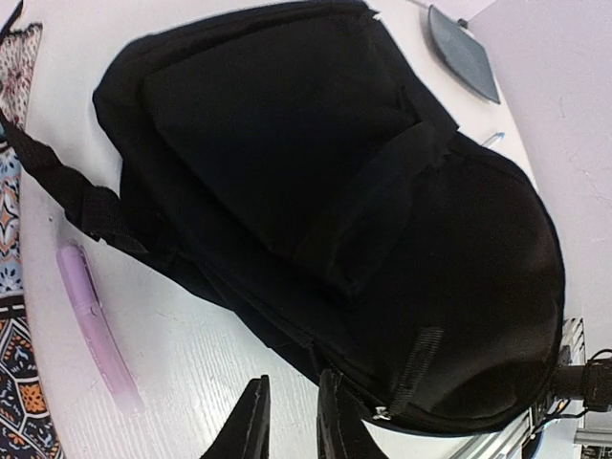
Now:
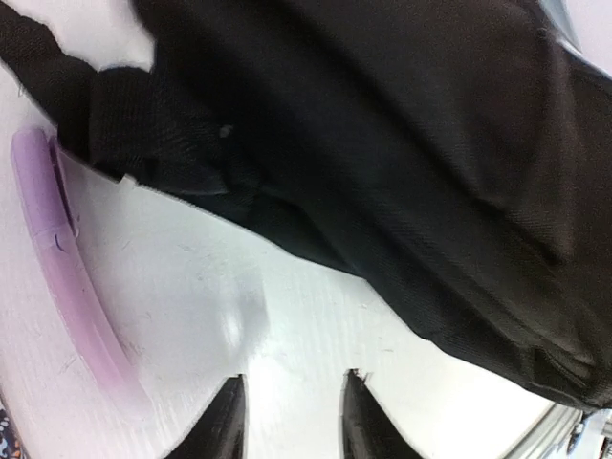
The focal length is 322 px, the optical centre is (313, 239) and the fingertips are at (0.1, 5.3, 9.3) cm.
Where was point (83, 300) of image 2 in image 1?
[106, 343]
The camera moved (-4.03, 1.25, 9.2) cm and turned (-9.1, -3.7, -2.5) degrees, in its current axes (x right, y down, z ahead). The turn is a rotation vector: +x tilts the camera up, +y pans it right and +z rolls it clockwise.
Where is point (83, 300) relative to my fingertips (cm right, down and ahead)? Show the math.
In image 1: (106, 343)
Lens distortion: too large to triangulate
Depth: about 11.0 cm
Right of the camera: about -9.7 cm
Down from the camera: about 2.6 cm
From the fingertips = (right, down, depth) - fingertips = (-9.7, 2.6, 11.0) - (0.1, 5.3, 9.3) = (-9.8, -2.7, 1.7) cm
Between the fingers? no
